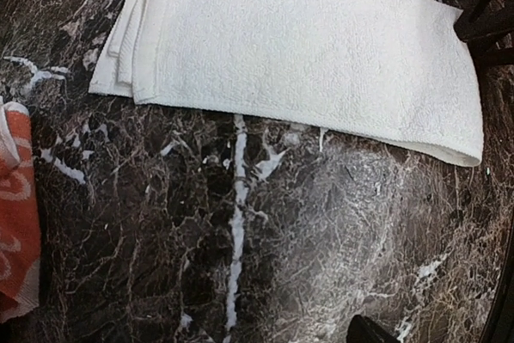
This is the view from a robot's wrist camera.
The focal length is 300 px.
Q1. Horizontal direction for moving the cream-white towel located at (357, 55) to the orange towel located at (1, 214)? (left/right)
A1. left

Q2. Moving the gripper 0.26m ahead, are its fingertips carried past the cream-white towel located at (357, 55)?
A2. Yes

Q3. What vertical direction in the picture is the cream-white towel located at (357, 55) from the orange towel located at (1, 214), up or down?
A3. up

